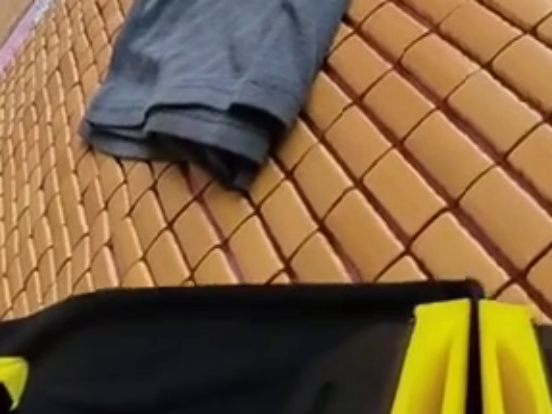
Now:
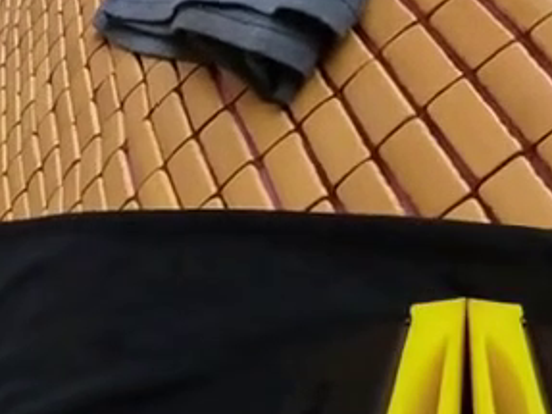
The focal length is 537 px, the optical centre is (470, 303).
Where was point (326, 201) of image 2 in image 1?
[282, 273]
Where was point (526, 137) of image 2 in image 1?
[449, 194]
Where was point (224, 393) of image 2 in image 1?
out of view
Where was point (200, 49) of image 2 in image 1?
[170, 148]
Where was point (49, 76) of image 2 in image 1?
[41, 182]
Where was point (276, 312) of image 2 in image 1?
[243, 379]
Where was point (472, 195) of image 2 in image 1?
[406, 252]
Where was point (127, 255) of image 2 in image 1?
[114, 339]
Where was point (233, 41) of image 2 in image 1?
[196, 138]
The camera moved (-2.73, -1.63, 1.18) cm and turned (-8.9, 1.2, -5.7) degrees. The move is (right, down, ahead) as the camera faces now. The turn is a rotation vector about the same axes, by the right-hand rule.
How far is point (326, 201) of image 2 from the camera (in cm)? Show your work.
Match in image 1: (282, 273)
Lens distortion: too large to triangulate
Depth ≈ 22.4 cm
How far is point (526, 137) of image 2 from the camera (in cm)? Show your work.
Match in image 1: (449, 194)
Lens distortion: small
Without the rotation = (449, 194) rotated by (8.9, -1.2, 5.7) degrees = (452, 101)
Parallax in x = 452 − 526 = -74 px
Pixels from centre = 452 − 470 = -18 px
Depth = (focal length × move right − pixels from centre × move ahead) ÷ parallax = (537 × (-2.73) − (-18) × 1.18) ÷ (-74) = (-1466.01 − (-21.24)) ÷ (-74) = -1444.77 ÷ (-74) = 19.5 cm
